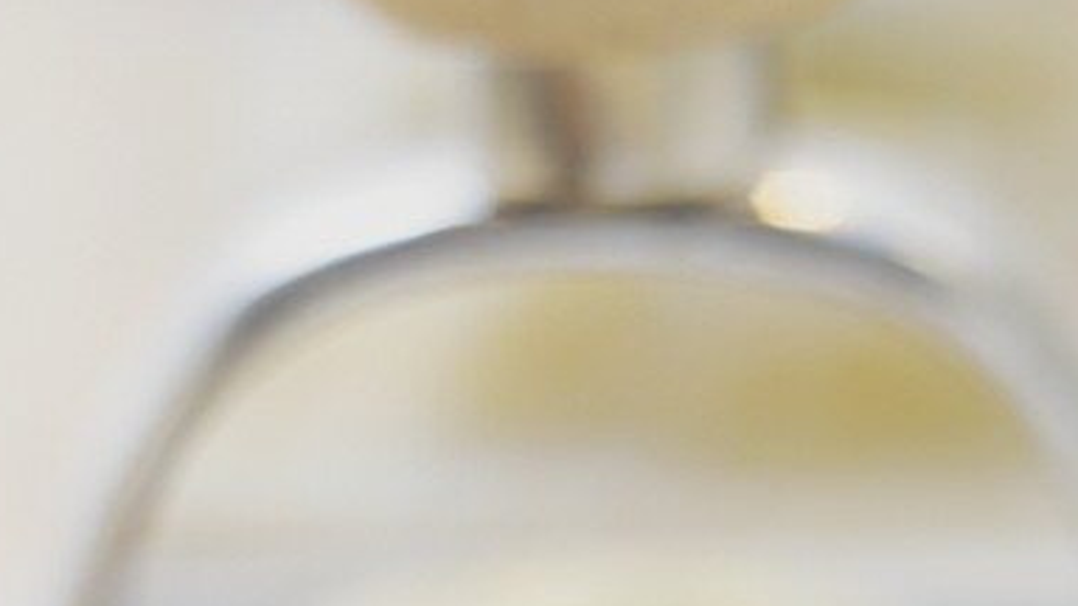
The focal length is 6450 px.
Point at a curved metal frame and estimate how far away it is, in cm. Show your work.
Location: (613, 245)
Edge pixels: (105, 486), (1076, 366)
Apparent span = √((1076 - 105)² + (486 - 366)²) = 978 px
Actual span ≈ 5.5 cm
Depth = focal length · actual span / apparent span = 6450 · 5.5 / 978 = 36.3 cm
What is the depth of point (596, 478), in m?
0.46
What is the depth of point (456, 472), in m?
0.46
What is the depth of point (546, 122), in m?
0.35
